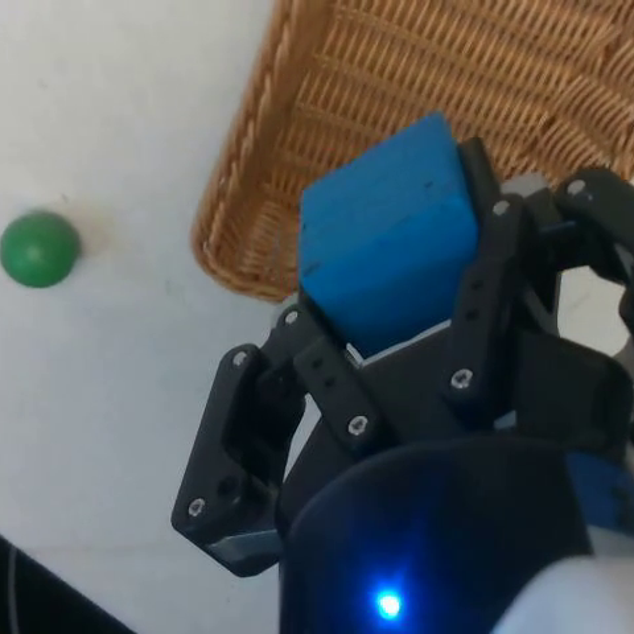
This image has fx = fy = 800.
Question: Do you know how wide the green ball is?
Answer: 4.7 centimetres

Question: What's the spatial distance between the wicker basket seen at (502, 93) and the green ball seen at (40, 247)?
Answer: 26.8 centimetres

